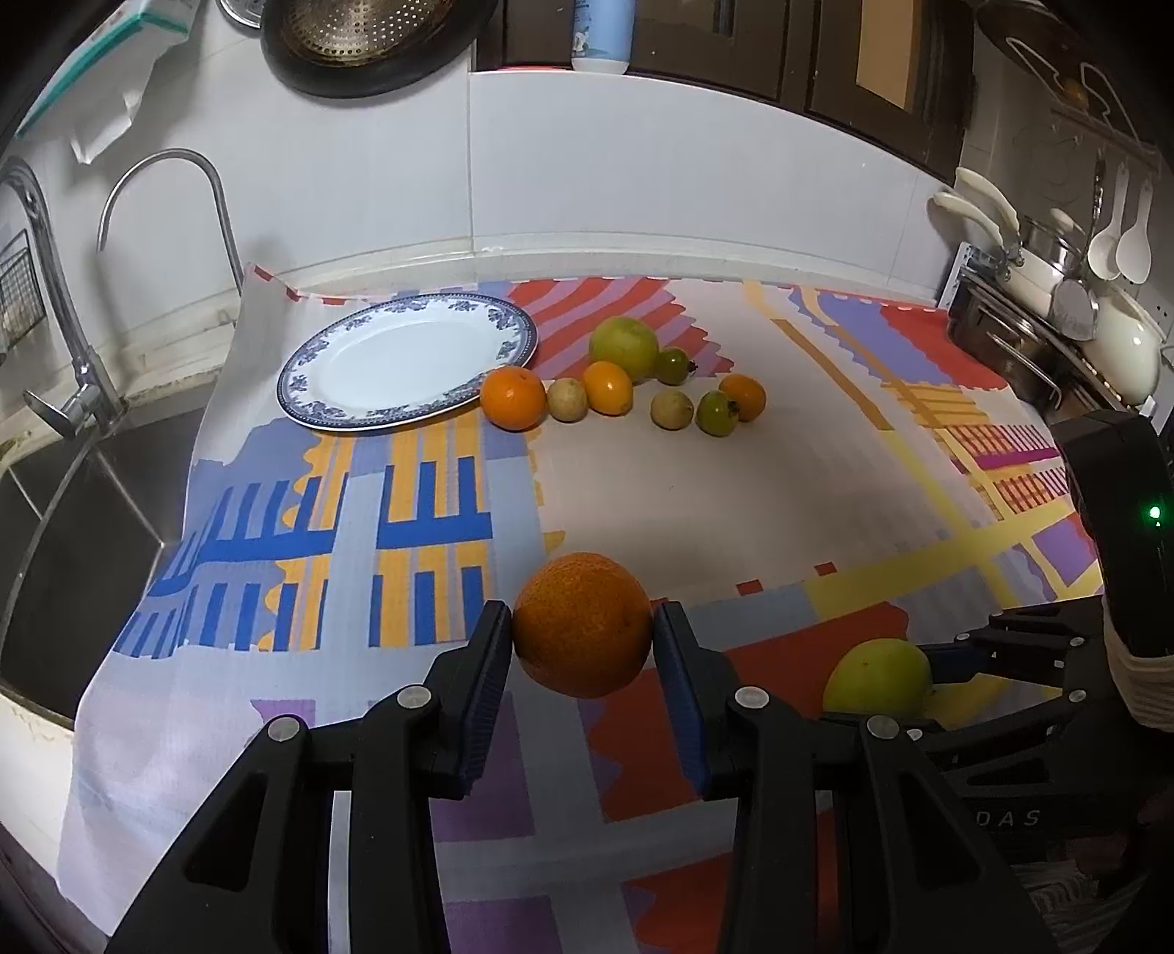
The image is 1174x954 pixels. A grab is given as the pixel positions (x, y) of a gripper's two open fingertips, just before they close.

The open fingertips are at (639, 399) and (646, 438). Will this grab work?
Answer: No

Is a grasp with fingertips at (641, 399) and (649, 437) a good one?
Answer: No

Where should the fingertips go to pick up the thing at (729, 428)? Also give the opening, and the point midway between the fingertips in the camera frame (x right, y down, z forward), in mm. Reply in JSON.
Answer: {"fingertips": [[690, 451], [693, 393]], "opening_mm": 65, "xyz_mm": [73, -52, 290]}

